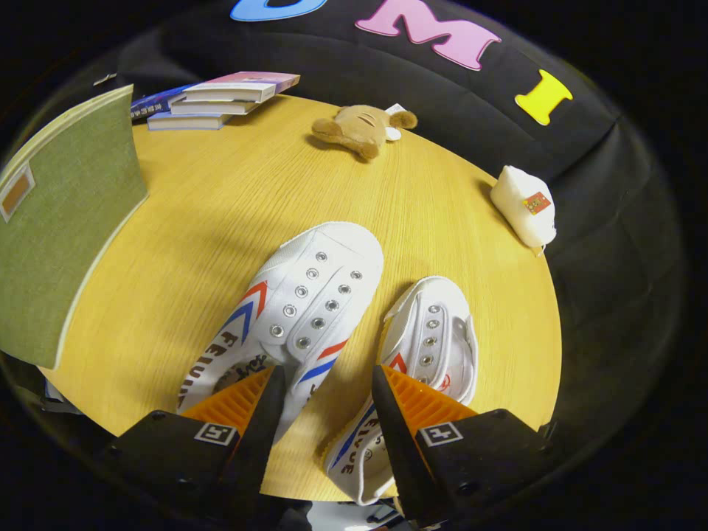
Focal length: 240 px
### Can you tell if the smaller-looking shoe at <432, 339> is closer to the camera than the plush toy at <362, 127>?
yes

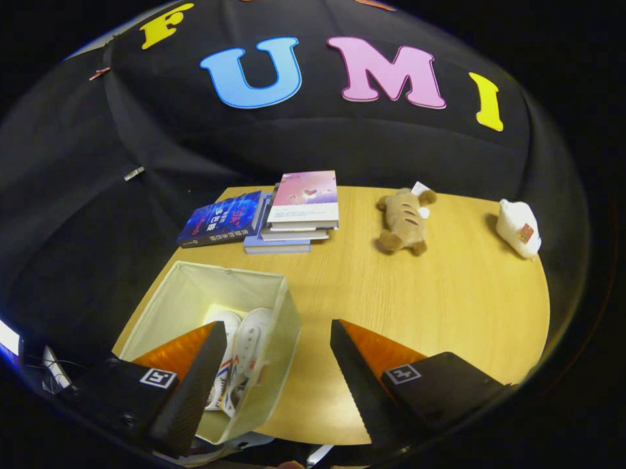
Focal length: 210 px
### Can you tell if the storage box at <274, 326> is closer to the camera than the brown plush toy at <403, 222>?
yes

